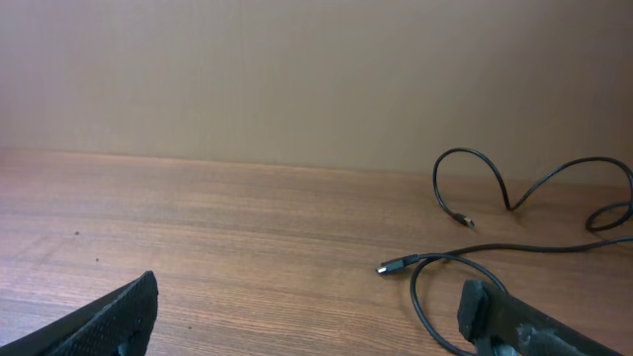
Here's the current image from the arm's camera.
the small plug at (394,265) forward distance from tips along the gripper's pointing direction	8.9 inches
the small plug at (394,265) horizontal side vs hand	right
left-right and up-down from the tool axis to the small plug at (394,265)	3.6 inches to the right, then 7.0 inches down
